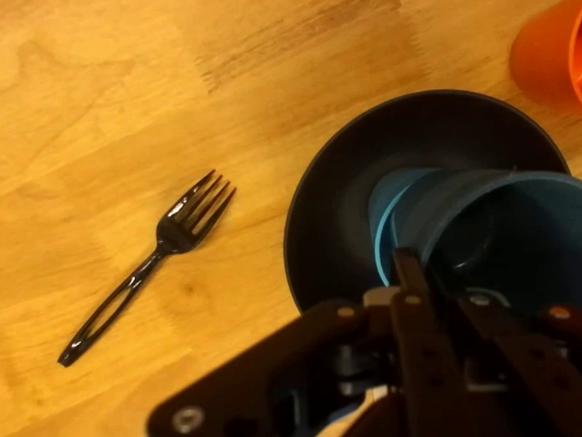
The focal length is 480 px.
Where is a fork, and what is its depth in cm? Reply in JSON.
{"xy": [163, 249], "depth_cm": 31.4}
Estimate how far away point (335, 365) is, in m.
0.12
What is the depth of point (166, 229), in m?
0.31
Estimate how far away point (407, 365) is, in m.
0.09
